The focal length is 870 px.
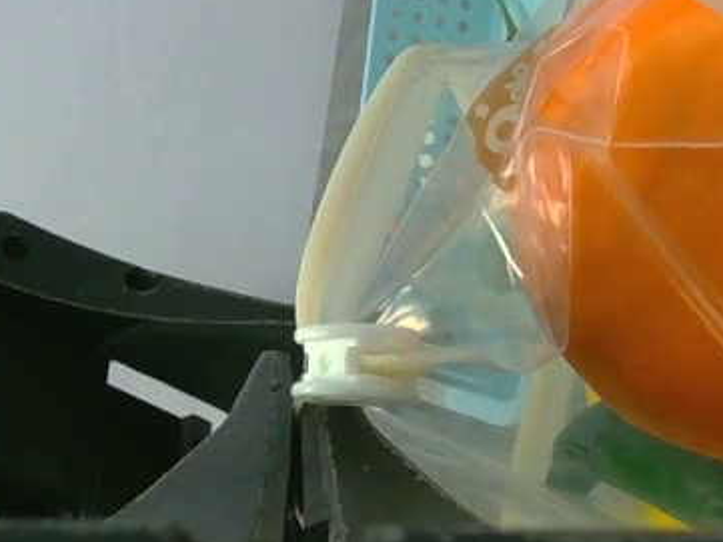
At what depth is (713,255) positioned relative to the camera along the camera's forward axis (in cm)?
14.9

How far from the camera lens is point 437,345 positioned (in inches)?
5.46

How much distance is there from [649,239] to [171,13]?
781 millimetres

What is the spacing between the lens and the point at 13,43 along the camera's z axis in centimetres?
80.4

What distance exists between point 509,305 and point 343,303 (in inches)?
1.18

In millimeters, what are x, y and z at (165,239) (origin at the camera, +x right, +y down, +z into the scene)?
(-204, -33, 887)

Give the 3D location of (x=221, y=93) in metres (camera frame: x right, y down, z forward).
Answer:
(-0.145, -0.183, 0.882)

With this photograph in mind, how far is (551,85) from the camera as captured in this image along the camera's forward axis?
0.529 ft

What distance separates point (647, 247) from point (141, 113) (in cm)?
77.2

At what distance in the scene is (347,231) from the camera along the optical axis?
0.150m

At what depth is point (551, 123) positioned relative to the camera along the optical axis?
15.7 centimetres

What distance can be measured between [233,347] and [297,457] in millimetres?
124

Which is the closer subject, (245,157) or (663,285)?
(663,285)

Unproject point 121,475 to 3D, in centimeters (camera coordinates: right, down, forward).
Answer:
(-6.3, 5.3, 22.2)

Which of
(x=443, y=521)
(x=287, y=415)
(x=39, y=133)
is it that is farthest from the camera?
(x=39, y=133)

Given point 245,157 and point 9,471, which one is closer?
point 9,471

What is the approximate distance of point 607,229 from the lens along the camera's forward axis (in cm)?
15.2

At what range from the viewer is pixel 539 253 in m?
0.154

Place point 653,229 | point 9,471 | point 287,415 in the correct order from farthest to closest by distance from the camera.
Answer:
point 9,471 > point 653,229 > point 287,415

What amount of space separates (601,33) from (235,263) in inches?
30.63

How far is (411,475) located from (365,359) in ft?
0.123

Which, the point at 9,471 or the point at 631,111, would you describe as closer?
the point at 631,111

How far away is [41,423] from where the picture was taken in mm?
208
